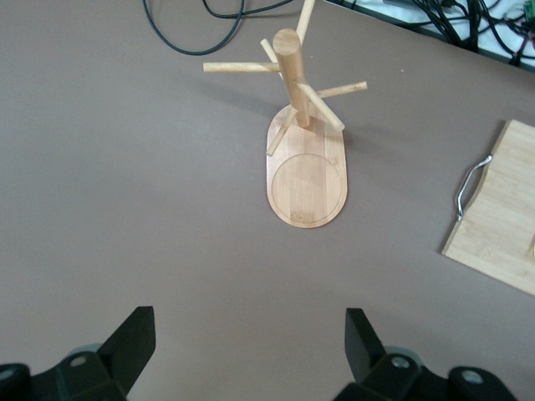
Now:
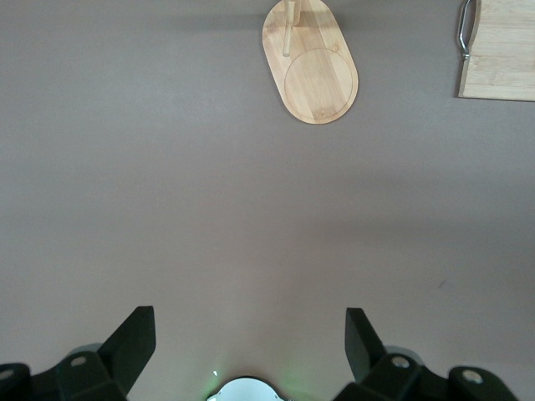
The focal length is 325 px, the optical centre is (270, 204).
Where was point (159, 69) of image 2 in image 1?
[168, 118]
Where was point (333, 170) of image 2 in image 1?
[292, 276]
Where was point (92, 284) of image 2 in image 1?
[18, 289]
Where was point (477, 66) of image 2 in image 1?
[467, 232]
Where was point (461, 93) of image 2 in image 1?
[444, 252]
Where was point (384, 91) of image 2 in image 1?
[369, 219]
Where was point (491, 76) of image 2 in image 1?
[478, 247]
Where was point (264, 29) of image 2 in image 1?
[274, 120]
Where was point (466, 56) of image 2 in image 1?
[459, 217]
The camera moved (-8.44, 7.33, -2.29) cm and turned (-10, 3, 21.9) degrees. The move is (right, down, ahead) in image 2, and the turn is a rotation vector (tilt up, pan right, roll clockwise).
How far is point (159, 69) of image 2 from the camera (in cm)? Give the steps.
In image 1: (168, 118)
Lens distortion: small
Corrected for the turn = (168, 118) rotated by (10, -3, -21.9) degrees = (105, 105)
Disparity in x = 105 − 159 = -54 px
Pixels from centre = 105 − 270 = -165 px
Depth = (focal length × move right − pixels from centre × move ahead) ÷ disparity = (325 × (-8.44) − (-165) × (-2.29)) ÷ (-54) = (-2743 − 377.85) ÷ (-54) = -3120.85 ÷ (-54) = 57.8 cm
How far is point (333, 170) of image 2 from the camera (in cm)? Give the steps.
In image 1: (292, 276)
Lens distortion: small
Corrected for the turn = (292, 276) rotated by (10, -3, -21.9) degrees = (289, 210)
Disparity in x = 289 − 333 = -44 px
Pixels from centre = 289 − 270 = 19 px
Depth = (focal length × move right − pixels from centre × move ahead) ÷ disparity = (325 × (-8.44) − 19 × (-2.29)) ÷ (-44) = (-2743 − (-43.51)) ÷ (-44) = -2699.49 ÷ (-44) = 61.4 cm
